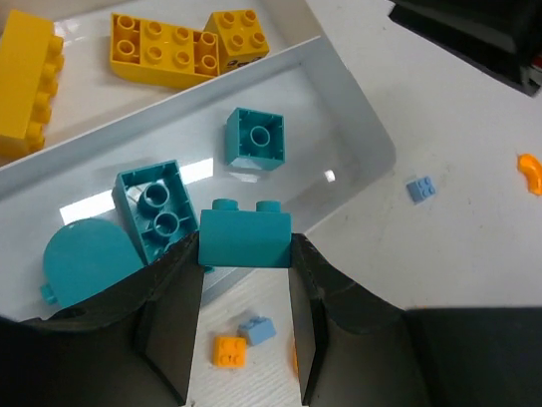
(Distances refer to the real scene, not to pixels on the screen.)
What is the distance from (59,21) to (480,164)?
35.0cm

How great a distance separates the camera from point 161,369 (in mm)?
85

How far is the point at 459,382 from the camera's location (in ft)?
0.10

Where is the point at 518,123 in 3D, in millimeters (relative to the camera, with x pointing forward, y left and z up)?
(397, -254, 82)

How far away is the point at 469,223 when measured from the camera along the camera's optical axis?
0.33 meters

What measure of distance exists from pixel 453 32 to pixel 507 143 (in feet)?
0.76

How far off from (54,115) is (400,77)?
0.27m

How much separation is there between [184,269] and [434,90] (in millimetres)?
320

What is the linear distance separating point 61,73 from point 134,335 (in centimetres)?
19.9

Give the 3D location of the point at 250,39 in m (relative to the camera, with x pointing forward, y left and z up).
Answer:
(0.250, 0.013, 0.106)

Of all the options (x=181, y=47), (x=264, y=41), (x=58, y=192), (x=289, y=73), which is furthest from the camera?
(x=289, y=73)

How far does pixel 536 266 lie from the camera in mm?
361

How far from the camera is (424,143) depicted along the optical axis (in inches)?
13.04

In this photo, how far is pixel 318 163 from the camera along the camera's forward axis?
27.7 cm

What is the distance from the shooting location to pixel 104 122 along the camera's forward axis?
0.719 feet

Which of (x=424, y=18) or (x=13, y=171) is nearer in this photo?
(x=13, y=171)

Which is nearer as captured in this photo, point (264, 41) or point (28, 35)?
point (28, 35)

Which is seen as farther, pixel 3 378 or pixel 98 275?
pixel 98 275

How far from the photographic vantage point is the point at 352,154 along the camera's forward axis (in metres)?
0.29

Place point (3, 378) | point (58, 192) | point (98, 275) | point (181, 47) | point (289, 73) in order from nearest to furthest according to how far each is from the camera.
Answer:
point (3, 378), point (98, 275), point (58, 192), point (181, 47), point (289, 73)

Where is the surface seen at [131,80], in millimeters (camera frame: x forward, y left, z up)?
(229, 83, 73)

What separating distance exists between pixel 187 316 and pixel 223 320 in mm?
119

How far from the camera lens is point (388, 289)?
28.3cm
